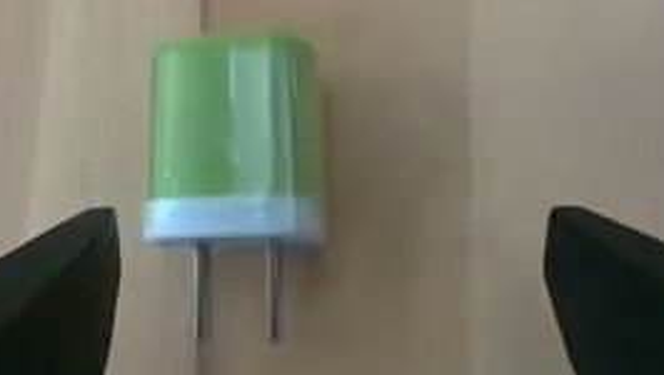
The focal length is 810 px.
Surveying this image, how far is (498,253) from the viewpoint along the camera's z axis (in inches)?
5.91

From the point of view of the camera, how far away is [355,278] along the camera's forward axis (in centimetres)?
15.3

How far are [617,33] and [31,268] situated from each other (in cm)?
11.5

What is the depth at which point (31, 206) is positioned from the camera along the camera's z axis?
162mm

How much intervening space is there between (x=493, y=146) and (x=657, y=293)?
2.72 inches

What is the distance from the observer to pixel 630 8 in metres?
0.152

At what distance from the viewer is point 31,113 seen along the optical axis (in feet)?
0.541

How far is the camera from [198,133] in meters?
0.130

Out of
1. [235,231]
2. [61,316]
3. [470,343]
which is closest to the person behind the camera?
[61,316]

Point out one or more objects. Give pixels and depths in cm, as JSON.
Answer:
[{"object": "green plug", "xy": [238, 151], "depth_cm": 12.8}]

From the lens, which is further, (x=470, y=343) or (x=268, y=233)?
(x=470, y=343)

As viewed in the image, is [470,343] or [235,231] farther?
[470,343]

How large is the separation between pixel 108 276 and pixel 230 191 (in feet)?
0.106

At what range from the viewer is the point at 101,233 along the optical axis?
9.5cm

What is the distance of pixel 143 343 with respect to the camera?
0.156 m

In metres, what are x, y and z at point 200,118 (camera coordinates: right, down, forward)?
(-0.021, -0.011, 0.130)

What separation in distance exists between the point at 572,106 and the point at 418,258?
4.0 cm

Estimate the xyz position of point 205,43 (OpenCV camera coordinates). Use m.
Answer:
(-0.021, -0.024, 0.133)
